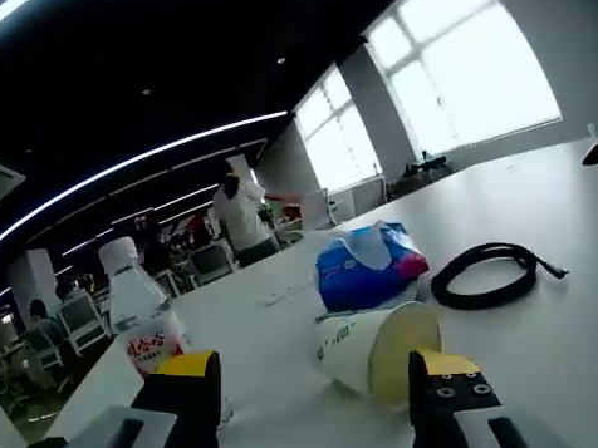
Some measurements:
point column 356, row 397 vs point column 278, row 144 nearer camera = point column 356, row 397
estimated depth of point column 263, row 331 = 36.7 centimeters
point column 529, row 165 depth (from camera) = 73.1 centimeters
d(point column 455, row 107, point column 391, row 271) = 263.4 centimeters
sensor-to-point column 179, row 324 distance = 17.9 centimeters
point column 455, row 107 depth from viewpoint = 212.6 centimeters
